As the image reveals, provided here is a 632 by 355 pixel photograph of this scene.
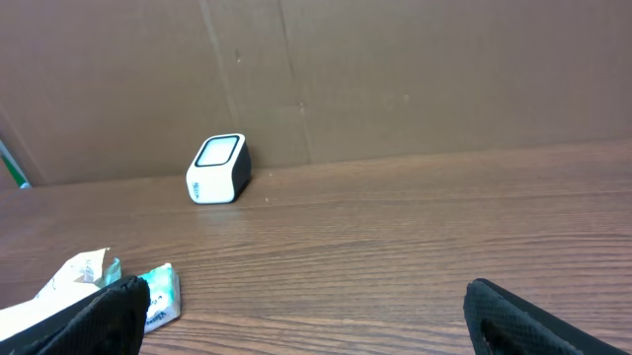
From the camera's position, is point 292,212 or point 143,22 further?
point 143,22

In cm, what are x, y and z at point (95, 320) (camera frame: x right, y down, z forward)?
(-4.8, 3.2, 7.0)

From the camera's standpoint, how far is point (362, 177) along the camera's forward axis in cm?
56.1

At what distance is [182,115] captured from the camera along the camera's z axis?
0.679m

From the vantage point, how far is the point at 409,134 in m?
0.591

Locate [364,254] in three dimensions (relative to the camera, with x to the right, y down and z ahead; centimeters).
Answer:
(6.2, 9.4, 38.1)

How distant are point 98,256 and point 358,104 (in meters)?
0.459

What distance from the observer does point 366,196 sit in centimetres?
50.3

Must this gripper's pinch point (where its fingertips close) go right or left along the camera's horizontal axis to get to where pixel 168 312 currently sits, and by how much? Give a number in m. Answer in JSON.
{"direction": "left", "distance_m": 0.149}

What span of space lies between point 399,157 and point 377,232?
238mm

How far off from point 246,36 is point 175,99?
21.0 cm

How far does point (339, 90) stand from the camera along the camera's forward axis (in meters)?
0.581

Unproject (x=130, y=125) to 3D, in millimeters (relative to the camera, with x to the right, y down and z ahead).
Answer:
(-413, -114, 722)

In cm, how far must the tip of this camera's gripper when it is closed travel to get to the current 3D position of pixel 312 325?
23.5

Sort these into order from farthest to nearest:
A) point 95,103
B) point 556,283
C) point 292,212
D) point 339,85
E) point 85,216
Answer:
point 95,103 > point 85,216 > point 339,85 > point 292,212 > point 556,283

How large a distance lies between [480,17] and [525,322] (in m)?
0.540

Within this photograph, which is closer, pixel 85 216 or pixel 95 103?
pixel 85 216

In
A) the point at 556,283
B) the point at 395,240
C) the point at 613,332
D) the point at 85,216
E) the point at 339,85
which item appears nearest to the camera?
the point at 613,332

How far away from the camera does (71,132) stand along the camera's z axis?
77.2 cm

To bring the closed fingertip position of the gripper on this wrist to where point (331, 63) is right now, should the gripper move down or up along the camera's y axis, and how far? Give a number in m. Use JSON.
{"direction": "up", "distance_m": 0.233}

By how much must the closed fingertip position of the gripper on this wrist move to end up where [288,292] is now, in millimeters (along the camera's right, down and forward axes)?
(-26, 92, 253)

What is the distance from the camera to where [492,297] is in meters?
0.083

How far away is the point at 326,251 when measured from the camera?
0.397m

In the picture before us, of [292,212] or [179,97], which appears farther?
[179,97]

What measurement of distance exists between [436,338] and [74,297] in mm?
338

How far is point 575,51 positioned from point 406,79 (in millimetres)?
248

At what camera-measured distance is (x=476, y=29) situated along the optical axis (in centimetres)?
49.4
